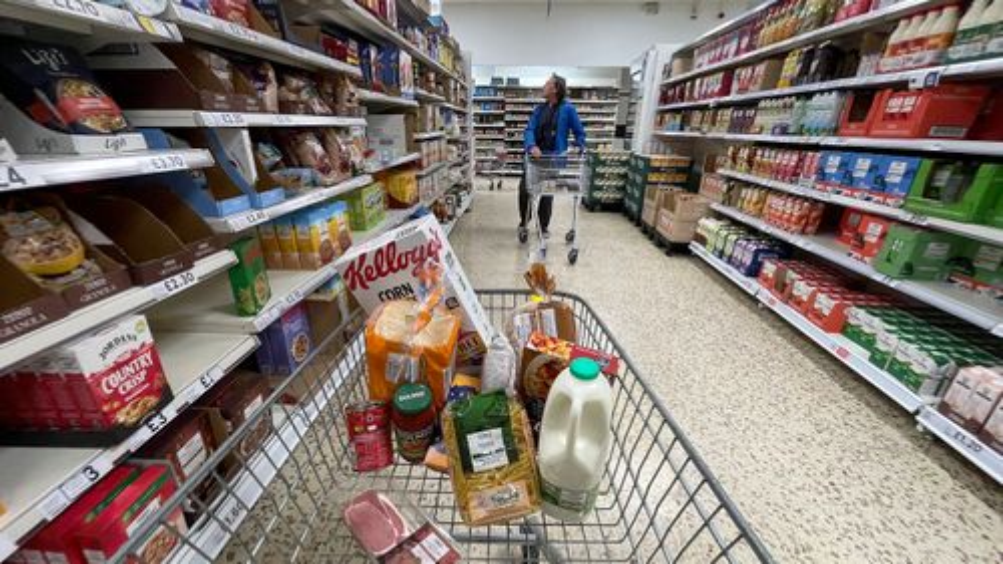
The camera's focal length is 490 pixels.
In this photo, of the plastic milk jug and the green packaging @ column 249, row 277, the one closer to the camera is the plastic milk jug.
In the real world, the longest dimension of the plastic milk jug is about 229 millimeters.
Measured in 3D, the distance from the orange packaging @ column 410, row 348 to the cereal box in trolley @ column 402, row 279 is 136 millimeters.
The estimated width of the plastic milk jug is 100 millimeters.
